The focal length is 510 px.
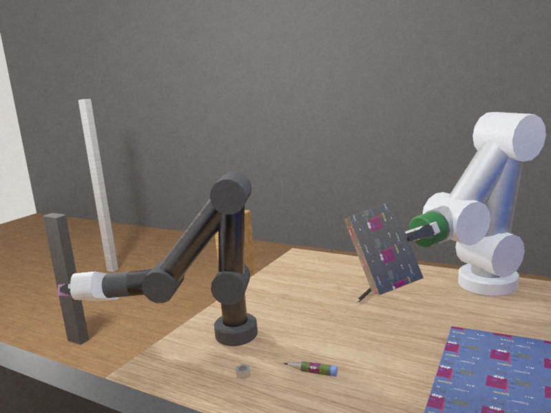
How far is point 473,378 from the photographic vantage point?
782 millimetres

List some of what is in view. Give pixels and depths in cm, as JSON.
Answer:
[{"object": "box", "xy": [383, 248], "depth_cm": 102.8}, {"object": "marker", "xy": [315, 367], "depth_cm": 91.0}, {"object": "nut", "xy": [243, 372], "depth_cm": 91.6}]

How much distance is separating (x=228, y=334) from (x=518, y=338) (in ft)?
1.766

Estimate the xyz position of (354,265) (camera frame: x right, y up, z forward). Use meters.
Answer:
(0.218, -0.163, 1.400)

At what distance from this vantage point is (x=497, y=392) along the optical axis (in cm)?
74.6

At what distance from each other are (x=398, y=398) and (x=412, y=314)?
0.297 m

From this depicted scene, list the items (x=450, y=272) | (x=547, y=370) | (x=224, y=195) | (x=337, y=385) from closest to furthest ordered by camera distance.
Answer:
(x=547, y=370)
(x=337, y=385)
(x=224, y=195)
(x=450, y=272)

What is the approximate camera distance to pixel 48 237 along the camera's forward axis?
2.472m

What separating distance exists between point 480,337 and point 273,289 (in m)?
0.536

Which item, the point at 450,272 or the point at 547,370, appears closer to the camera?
the point at 547,370

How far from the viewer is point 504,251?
3.741ft

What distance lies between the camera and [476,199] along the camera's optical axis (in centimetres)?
113.1

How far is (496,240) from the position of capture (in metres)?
1.134

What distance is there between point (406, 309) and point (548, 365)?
0.359 metres

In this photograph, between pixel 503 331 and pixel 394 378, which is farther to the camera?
pixel 503 331

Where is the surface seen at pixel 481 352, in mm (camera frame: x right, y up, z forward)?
(344, -245, 848)

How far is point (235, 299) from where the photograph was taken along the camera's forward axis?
3.302 feet

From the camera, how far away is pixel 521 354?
834 mm
